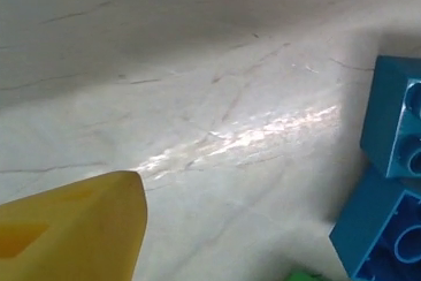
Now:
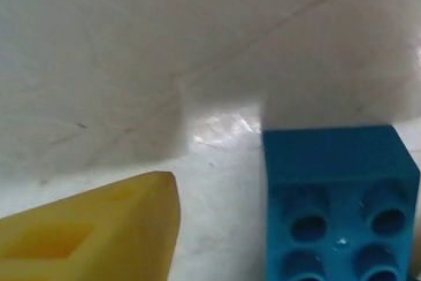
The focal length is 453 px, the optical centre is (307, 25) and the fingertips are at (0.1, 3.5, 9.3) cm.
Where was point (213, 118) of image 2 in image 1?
[347, 40]
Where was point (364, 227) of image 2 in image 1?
out of view
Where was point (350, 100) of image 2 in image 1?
out of view
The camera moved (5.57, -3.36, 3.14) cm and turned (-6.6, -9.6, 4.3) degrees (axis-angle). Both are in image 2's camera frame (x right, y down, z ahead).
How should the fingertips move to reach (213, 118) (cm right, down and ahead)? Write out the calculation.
Match in image 1: (347, 40)
Lens distortion: small
Without the rotation = (347, 40) rotated by (6.6, 9.6, -4.3) degrees = (425, -19)
Shift in x = 425 − 213 = 212 px
Pixels from centre = 425 − 307 = 118 px
Depth = (focal length × move right − pixels from centre × move ahead) / shift = (453 × 5.57 − 118 × 3.14) / 212 = (2523.21 − 370.52) / 212 = 2152.69 / 212 = 10.2 cm
Right of the camera = (x − centre x) × depth / focal length = (213 − 307) × 10.2 / 453 = -2.1 cm
Down from the camera = (y − centre y) × depth / focal length = (118 − 25) × 10.2 / 453 = 2.1 cm
Offset = (right, down, depth) − fingertips = (-2.1, 2.1, 10.2) − (0.1, 3.5, 9.3) = (-2.2, -1.4, 0.9) cm
Would closing now pinch that exact spot? maybe
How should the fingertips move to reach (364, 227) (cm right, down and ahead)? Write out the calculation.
Match in image 1: out of view, so can't triangulate
Depth by eye ≈ 9.2 cm
Right of the camera = (x − centre x) × depth / focal length = (364 − 307) × 9.2 / 453 = 1.2 cm
Down from the camera = (y − centre y) × depth / focal length = (227 − 25) × 9.2 / 453 = 4.1 cm
Offset = (right, down, depth) − fingertips = (1.2, 4.1, 9.2) − (0.1, 3.5, 9.3) = (1.1, 0.6, -0.1) cm
Would closing now pinch that exact spot? yes
